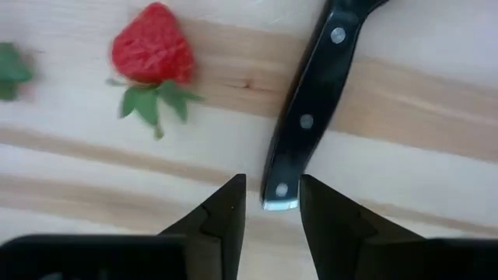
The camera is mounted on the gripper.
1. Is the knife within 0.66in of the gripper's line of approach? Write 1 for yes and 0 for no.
0
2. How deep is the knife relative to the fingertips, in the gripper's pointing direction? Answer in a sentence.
Measured along the approach axis, the fingertips are short of the knife by 0.6in.
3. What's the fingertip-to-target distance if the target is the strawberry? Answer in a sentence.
From the end effector fingertips to the strawberry it is 2.8in.
